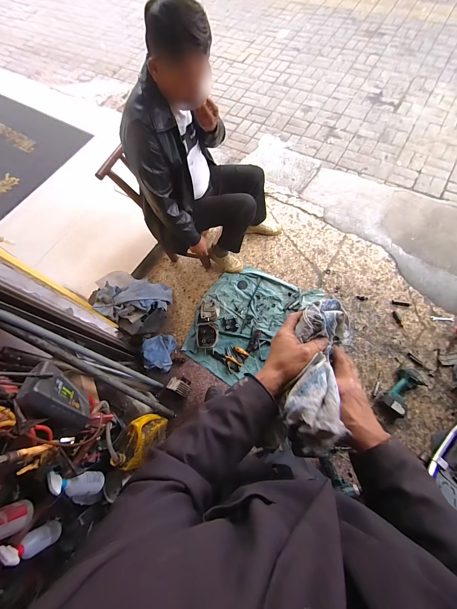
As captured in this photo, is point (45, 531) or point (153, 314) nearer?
point (45, 531)

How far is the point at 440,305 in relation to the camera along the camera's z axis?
1.59 meters

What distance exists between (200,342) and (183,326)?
0.17 meters

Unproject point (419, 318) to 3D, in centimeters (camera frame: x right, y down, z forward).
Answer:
(113.4, 8.2, 151.2)

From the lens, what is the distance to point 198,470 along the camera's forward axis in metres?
0.32

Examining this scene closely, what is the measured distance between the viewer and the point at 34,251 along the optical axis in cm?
172.4

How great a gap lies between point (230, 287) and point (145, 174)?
0.83 metres

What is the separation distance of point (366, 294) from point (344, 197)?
0.85 metres

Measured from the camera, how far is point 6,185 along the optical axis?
6.928ft

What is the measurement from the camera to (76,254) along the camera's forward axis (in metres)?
1.72

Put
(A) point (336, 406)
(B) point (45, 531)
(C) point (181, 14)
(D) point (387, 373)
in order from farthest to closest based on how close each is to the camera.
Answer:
1. (D) point (387, 373)
2. (B) point (45, 531)
3. (C) point (181, 14)
4. (A) point (336, 406)

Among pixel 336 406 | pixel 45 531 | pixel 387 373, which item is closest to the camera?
pixel 336 406

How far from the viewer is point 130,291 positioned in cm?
136.2

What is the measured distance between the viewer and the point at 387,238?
1.75m

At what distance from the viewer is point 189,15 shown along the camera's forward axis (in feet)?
2.31

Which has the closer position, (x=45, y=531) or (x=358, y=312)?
(x=45, y=531)

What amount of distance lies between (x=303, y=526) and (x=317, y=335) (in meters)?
0.26

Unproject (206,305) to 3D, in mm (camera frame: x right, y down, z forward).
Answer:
(-132, 8, 1536)

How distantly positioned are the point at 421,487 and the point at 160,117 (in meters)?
1.16

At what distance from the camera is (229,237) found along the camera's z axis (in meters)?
1.45

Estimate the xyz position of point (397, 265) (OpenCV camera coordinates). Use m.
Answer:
(1.128, -0.263, 1.699)

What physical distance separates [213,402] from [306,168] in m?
2.22

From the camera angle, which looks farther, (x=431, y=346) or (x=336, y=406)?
(x=431, y=346)
